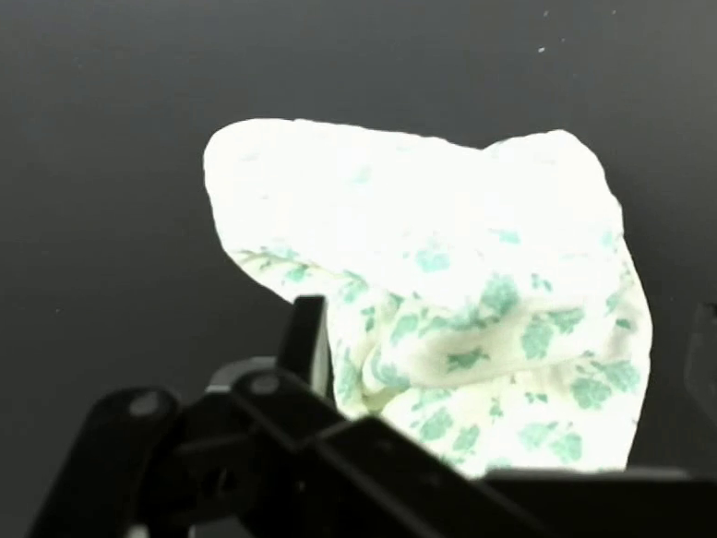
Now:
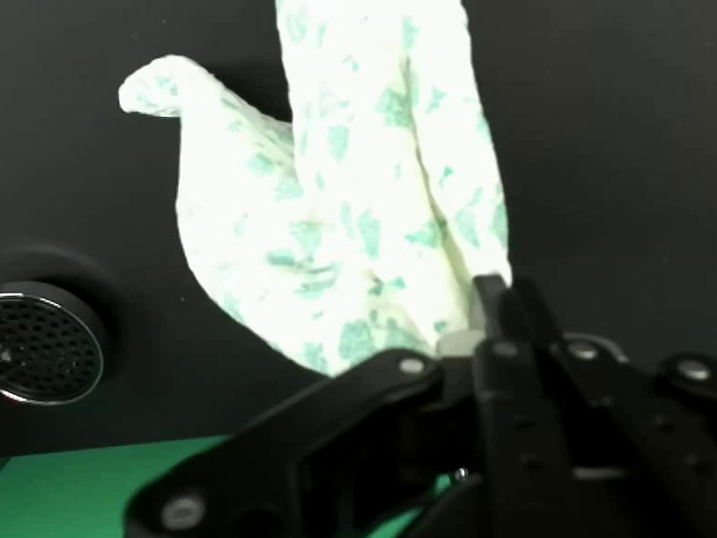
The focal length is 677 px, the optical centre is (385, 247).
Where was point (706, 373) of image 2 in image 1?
on the gripper
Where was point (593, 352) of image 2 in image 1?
on the gripper
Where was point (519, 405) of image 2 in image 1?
on the gripper
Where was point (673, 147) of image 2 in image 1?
out of view
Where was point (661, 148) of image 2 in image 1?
out of view
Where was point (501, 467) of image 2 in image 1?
on the gripper
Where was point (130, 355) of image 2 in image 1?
out of view
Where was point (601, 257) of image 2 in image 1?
out of view
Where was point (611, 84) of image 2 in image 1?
out of view
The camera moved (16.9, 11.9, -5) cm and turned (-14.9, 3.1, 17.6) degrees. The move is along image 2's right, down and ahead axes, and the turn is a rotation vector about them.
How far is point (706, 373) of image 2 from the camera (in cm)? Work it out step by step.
Match in image 1: it moves with the camera, so can't triangulate
Depth ≈ 11.9 cm
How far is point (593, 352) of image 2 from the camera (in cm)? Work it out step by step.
Match in image 1: it moves with the camera, so can't triangulate
Depth ≈ 12.7 cm
